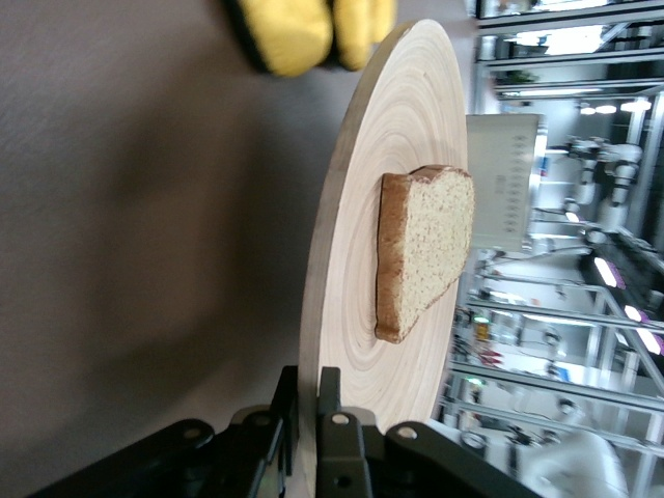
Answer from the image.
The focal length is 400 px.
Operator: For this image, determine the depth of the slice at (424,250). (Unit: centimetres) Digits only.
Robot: 25.9
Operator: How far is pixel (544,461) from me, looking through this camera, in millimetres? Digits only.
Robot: 802
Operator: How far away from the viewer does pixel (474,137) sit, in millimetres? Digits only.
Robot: 711
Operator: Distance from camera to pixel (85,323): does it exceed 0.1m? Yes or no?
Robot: yes
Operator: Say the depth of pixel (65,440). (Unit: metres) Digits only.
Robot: 0.130
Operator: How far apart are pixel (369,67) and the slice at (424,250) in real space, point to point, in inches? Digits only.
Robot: 4.9
